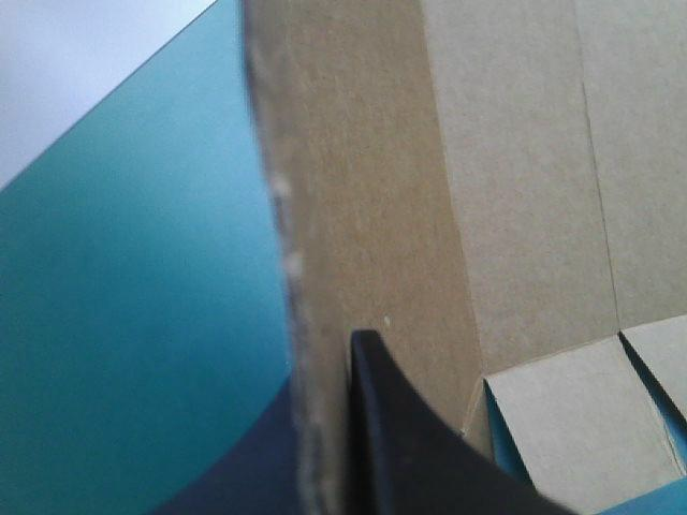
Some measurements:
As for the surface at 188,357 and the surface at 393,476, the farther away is the surface at 188,357.
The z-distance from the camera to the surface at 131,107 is 17.6in.
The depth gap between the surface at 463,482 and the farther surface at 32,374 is 12.8in.
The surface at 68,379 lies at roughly 15.2in from the camera.
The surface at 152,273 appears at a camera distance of 15.8in.
